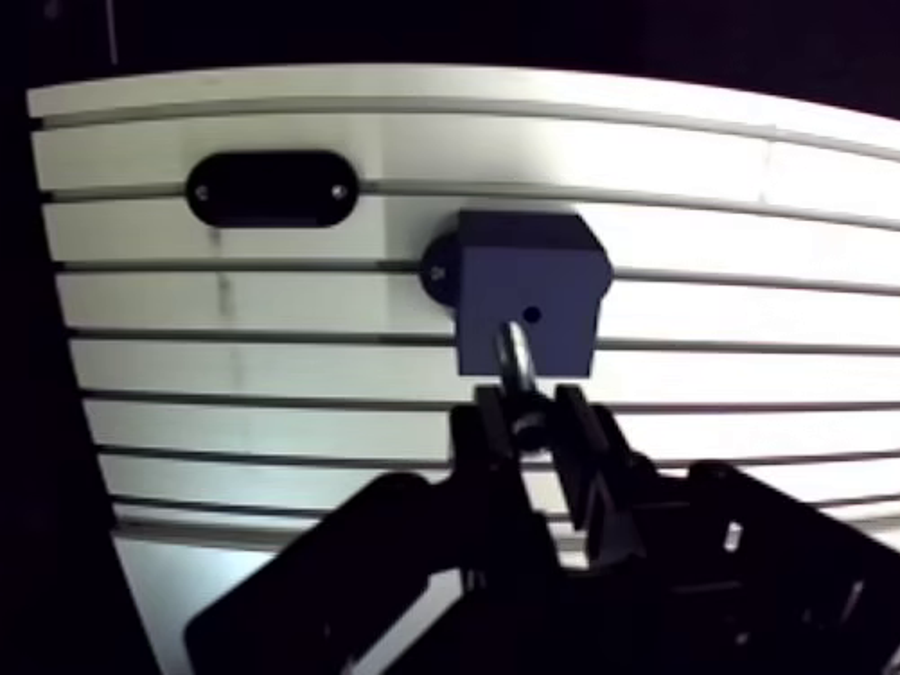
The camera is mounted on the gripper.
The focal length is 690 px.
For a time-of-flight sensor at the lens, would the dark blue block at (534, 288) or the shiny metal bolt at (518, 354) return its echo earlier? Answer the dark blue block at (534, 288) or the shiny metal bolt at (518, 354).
The shiny metal bolt
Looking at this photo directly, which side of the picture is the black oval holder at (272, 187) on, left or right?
Left
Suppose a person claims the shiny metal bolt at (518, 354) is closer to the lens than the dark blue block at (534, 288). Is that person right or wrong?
Right
